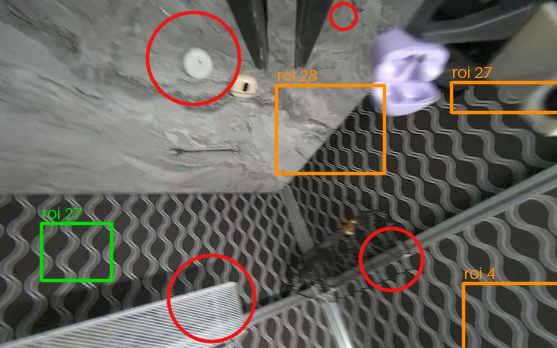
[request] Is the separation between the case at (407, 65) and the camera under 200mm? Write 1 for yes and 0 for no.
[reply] 1
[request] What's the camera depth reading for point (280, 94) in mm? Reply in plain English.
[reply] About 534mm from the camera.
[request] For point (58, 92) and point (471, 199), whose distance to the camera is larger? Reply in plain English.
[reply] The more distant is point (471, 199).
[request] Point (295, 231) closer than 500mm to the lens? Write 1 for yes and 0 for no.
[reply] 0
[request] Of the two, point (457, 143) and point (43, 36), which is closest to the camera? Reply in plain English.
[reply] Point (43, 36) is closer to the camera.
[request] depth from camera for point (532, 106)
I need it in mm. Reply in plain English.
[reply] 155mm, roughly.
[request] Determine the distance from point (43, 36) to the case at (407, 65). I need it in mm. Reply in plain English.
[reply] Around 454mm.
